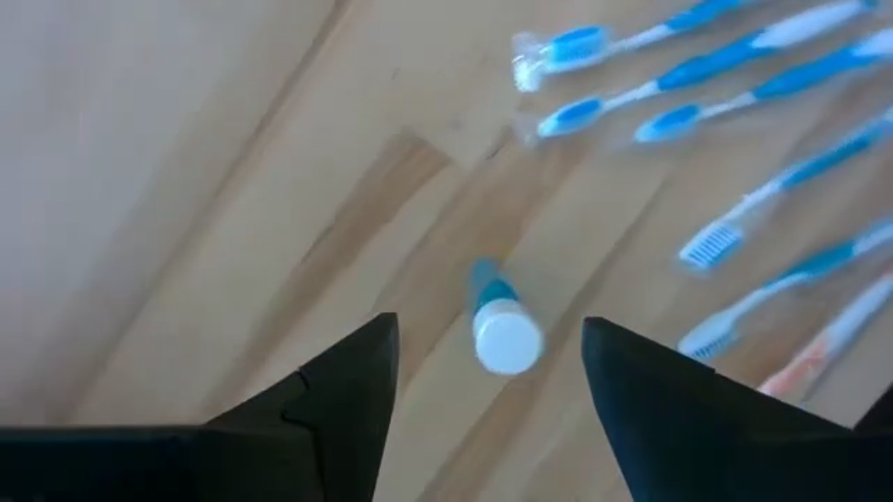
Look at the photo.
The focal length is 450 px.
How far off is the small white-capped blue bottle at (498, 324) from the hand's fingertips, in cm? Measured from the fingertips, the small white-capped blue bottle at (498, 324) is 3.8 cm away.
